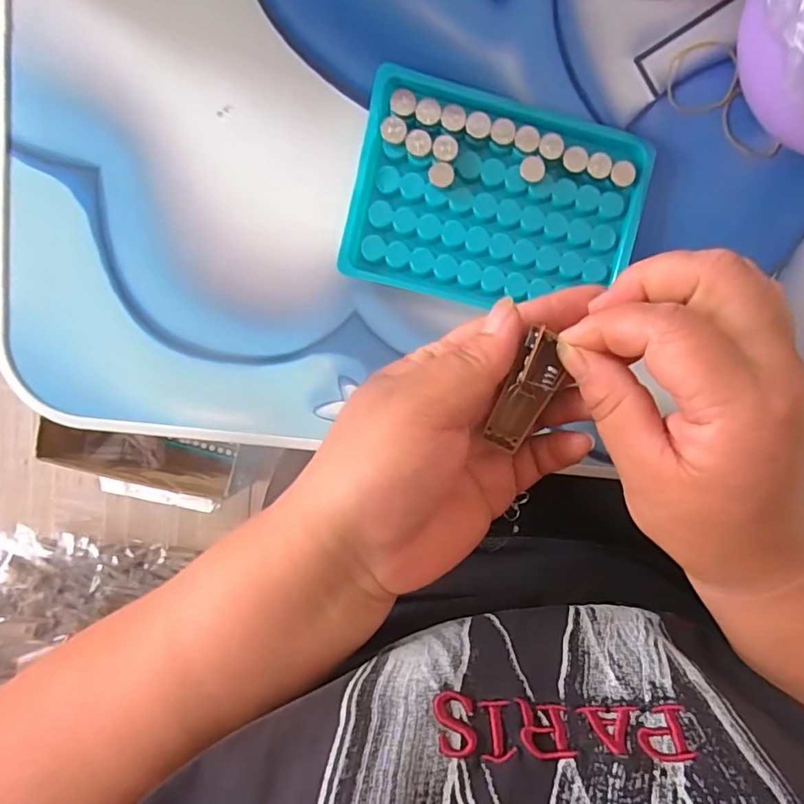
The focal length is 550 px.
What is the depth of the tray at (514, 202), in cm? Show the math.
Edge pixels: (357, 167), (635, 235)
True size ≈ 13.4 cm
Apparent size = sqrt((635 - 357)^2 + (235 - 167)^2) = 286 px
Distance = focal length * true size / apparent size = 550 * 13.4 / 286 = 25.8 cm
